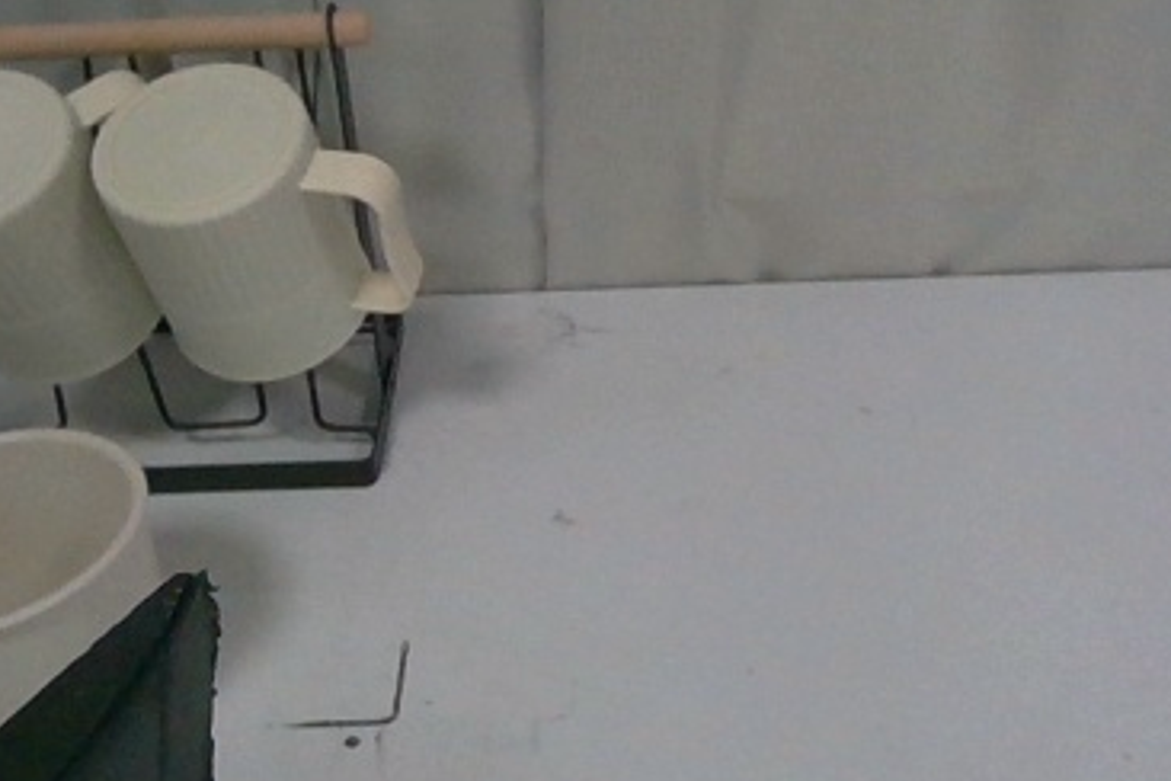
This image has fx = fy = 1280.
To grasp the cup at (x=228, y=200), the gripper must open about eight centimetres.
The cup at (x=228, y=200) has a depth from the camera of forty-two centimetres.
